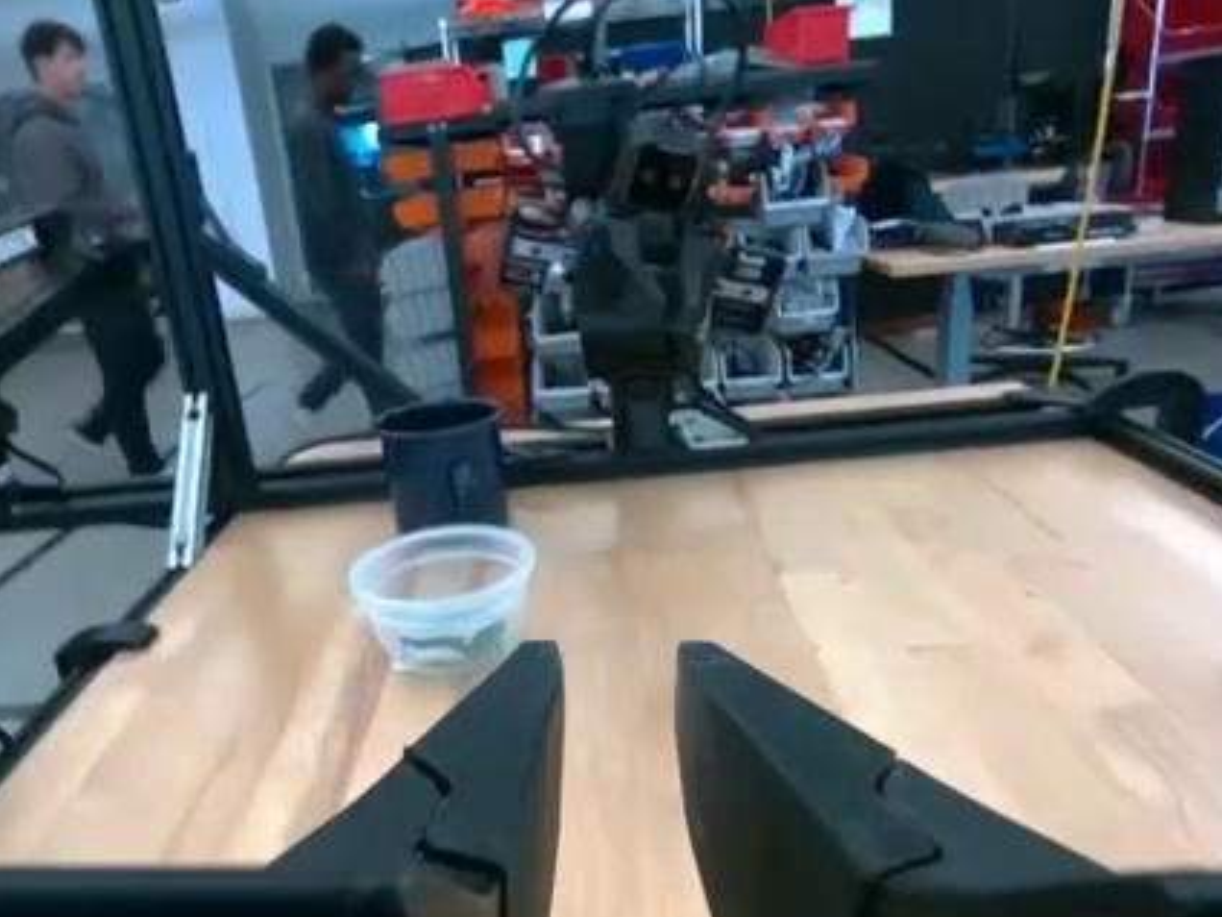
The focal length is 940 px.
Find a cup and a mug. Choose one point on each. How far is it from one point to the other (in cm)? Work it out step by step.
Cup: pixel (448, 604), depth ≈ 49.1 cm
Mug: pixel (453, 459), depth ≈ 66.2 cm
Offset in the image plane ≈ 8.8 cm
Depth offset = 66.2 − 49.1 = 17.1 cm
Distance = √(offset in the image plane² + depth offset²) = √(8.8² + 17.1²) = 19.2 cm
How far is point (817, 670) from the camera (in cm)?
48.2
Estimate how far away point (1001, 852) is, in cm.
6.1
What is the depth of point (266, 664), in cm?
54.8
